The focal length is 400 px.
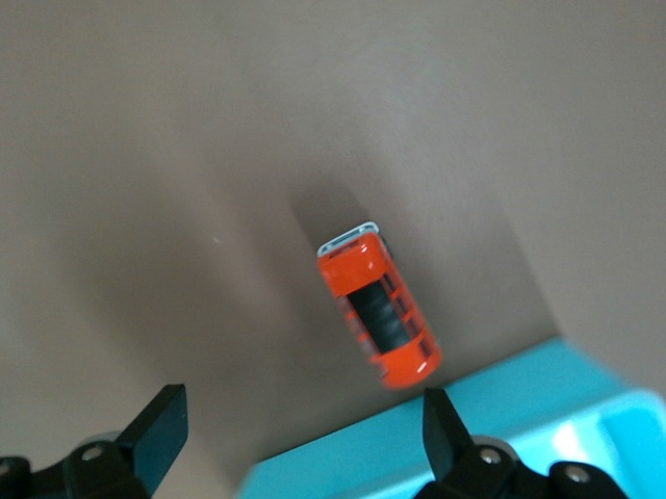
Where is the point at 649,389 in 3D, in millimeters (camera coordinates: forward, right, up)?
(320, 252, -111)

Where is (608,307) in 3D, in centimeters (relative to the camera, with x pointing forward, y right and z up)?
(31.0, 21.2, -4.4)

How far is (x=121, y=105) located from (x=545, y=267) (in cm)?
35.4

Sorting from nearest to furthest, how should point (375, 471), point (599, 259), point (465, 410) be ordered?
point (375, 471), point (465, 410), point (599, 259)

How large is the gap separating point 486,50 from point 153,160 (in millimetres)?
264

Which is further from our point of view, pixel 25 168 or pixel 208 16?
pixel 25 168

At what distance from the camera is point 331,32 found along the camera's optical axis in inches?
11.40

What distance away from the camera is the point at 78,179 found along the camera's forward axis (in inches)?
12.94

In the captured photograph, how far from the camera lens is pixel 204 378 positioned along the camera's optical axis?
1.164 feet

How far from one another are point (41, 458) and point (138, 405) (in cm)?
12.4

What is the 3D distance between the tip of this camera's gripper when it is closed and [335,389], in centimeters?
19.1

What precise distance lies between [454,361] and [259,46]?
289mm

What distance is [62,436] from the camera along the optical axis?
381 mm

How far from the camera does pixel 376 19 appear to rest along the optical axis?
285 millimetres

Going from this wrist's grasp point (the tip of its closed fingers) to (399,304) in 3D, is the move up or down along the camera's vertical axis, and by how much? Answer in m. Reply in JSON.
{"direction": "up", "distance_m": 0.024}

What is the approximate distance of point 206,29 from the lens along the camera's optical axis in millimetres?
297

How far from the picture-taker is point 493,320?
32.1 centimetres

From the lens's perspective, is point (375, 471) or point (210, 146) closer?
point (375, 471)

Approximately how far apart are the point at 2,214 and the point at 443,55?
1.254 ft

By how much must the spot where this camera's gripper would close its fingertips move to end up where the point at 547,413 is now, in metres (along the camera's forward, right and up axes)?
(0.069, 0.135, -0.035)

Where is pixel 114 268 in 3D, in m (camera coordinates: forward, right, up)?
(0.342, -0.188, -0.015)

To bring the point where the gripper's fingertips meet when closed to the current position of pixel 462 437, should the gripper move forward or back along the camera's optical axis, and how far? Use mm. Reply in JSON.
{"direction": "back", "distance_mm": 49}

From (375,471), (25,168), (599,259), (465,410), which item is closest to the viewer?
(375,471)

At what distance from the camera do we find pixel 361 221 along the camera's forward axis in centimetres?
31.5

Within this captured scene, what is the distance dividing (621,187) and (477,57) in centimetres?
14.3

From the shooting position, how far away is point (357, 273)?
266mm

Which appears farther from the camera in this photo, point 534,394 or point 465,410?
point 465,410
